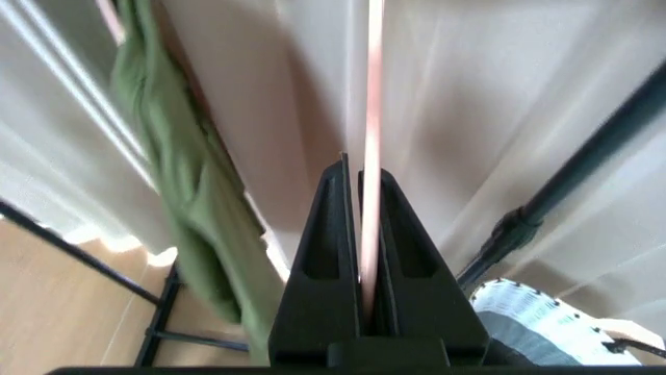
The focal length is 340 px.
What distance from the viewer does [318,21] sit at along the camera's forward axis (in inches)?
15.14

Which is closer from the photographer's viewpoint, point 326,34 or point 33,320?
point 326,34

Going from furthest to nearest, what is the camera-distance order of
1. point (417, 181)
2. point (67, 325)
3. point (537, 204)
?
1. point (67, 325)
2. point (417, 181)
3. point (537, 204)

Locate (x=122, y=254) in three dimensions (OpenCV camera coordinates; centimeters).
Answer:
(-72.3, 22.4, 116.5)

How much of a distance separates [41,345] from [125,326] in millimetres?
249

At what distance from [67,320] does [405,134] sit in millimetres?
1208

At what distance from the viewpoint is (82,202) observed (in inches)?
33.56

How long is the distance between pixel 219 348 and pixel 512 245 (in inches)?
38.28

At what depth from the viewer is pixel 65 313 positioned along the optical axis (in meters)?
1.089

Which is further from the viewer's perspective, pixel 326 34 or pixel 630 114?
pixel 326 34

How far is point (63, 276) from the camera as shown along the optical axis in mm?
1141

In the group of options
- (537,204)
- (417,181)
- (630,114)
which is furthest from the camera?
(417,181)

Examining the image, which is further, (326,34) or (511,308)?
(511,308)

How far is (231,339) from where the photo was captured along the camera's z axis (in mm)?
1064

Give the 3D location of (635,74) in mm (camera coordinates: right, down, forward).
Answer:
(400, -152, 445)

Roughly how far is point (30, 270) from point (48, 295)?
0.406 ft

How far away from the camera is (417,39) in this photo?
0.422m

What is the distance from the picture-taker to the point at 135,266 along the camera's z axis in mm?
1151

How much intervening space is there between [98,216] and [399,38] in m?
0.919

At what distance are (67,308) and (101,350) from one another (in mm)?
192

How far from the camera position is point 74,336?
1.057 metres

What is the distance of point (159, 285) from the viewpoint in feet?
3.689

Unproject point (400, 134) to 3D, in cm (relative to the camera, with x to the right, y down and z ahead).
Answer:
(11.5, -9.2, 57.2)
